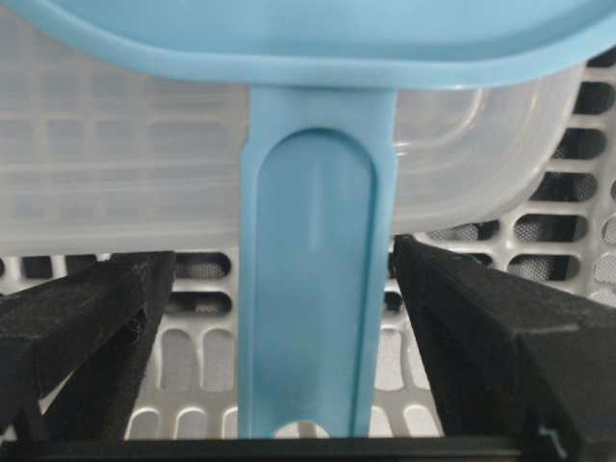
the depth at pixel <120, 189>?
Approximately 108 mm.
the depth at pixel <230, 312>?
Approximately 207 mm.
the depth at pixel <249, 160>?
Approximately 100 mm.
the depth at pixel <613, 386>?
Approximately 75 mm.
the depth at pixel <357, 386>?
Approximately 115 mm.
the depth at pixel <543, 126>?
Approximately 105 mm.
